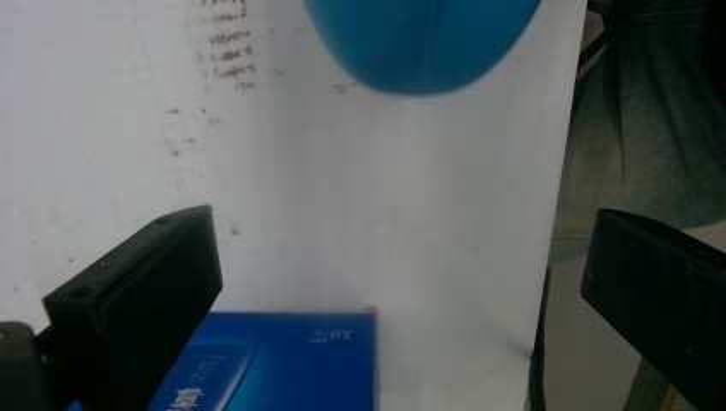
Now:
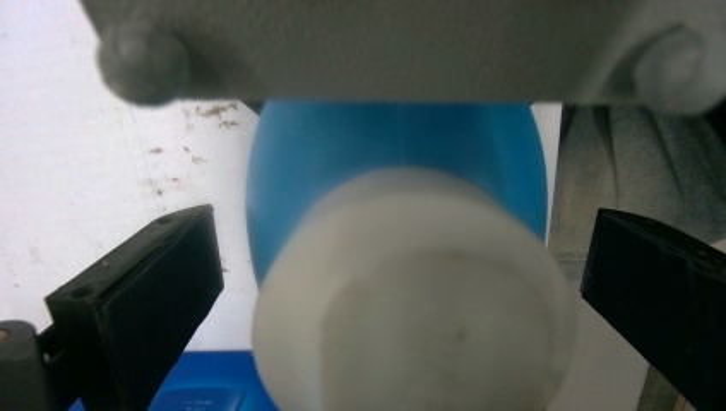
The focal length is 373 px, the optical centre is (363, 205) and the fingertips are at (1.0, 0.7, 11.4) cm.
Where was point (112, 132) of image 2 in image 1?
[131, 92]
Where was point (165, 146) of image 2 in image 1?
[182, 107]
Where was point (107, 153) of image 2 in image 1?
[125, 112]
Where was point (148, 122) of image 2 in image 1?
[166, 82]
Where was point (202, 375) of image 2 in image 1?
[218, 333]
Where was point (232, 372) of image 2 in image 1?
[244, 331]
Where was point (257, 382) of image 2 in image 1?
[267, 344]
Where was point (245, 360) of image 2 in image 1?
[257, 321]
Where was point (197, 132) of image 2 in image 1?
[214, 94]
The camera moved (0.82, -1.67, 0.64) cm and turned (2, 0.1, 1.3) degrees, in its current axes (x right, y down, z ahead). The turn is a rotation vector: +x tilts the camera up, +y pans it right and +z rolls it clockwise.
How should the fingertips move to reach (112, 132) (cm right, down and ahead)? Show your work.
Match in image 1: (131, 92)
Lens distortion: small
Corrected for the turn = (131, 92) rotated by (-2, -0.1, -1.3) degrees = (130, 111)
Parallax in y = 111 − 132 = -21 px
Pixels from centre = 111 − 205 = -94 px
Depth = (focal length × move down − pixels from centre × move ahead) ÷ parallax = (373 × (-1.67) − (-94) × 0.64) ÷ (-21) = (-622.91 − (-60.16)) ÷ (-21) = -562.75 ÷ (-21) = 26.8 cm
Right of the camera ≈ -18.3 cm
Down from the camera ≈ -5.3 cm
Offset = (right, down, depth) − fingertips = (-18.3, -5.3, 26.8) − (1.0, 0.7, 11.4) = (-19.3, -6.0, 15.4) cm
Is that point where the fingertips would close? no
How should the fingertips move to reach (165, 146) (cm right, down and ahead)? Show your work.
Match in image 1: (182, 107)
Lens distortion: small
Corrected for the turn = (182, 107) rotated by (-2, -0.1, -1.3) degrees = (181, 125)
Parallax in y = 125 − 146 = -21 px
Pixels from centre = 125 − 205 = -80 px
Depth = (focal length × move down − pixels from centre × move ahead) ÷ parallax = (373 × (-1.67) − (-80) × 0.64) ÷ (-21) = (-622.91 − (-51.2)) ÷ (-21) = -571.71 ÷ (-21) = 27.2 cm
Right of the camera ≈ -14.6 cm
Down from the camera ≈ -4.4 cm
Offset = (right, down, depth) − fingertips = (-14.6, -4.4, 27.2) − (1.0, 0.7, 11.4) = (-15.6, -5.1, 15.8) cm
Is that point where the fingertips would close? no
